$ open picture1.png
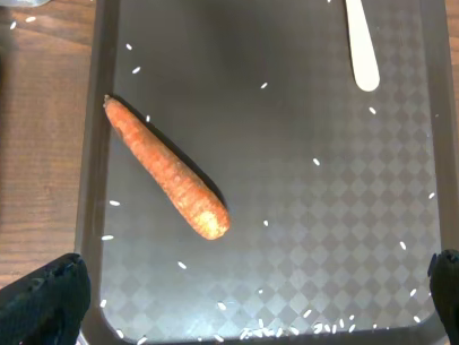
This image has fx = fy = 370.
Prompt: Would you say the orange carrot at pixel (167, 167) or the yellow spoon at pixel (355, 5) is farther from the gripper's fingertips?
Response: yellow spoon

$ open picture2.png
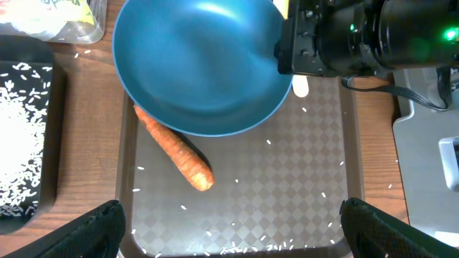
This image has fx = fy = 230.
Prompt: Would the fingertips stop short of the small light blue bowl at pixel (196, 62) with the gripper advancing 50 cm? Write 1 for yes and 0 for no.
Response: 0

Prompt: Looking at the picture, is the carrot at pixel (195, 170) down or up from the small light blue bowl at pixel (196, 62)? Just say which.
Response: down

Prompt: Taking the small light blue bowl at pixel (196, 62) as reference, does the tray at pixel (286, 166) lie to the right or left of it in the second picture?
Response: right

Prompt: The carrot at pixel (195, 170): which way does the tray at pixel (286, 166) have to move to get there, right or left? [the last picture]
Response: left

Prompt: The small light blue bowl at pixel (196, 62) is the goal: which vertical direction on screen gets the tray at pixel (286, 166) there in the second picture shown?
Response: up

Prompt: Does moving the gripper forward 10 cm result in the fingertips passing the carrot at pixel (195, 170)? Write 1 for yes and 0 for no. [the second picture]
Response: 0

